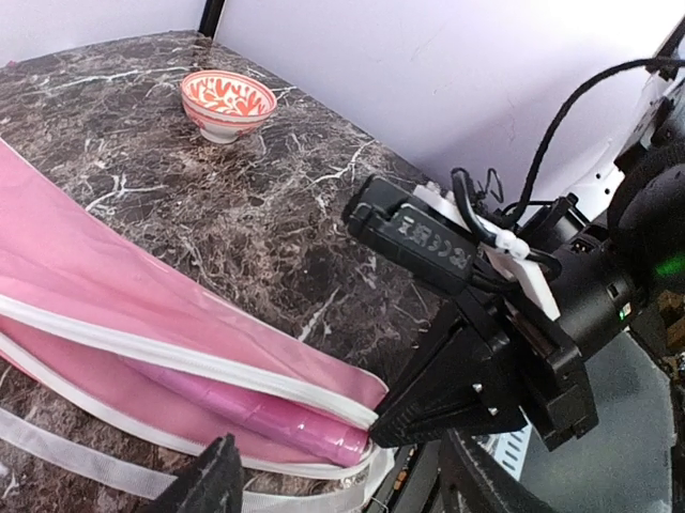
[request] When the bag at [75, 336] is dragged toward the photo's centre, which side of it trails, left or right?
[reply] left
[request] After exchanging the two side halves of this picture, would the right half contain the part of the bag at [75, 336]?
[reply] yes
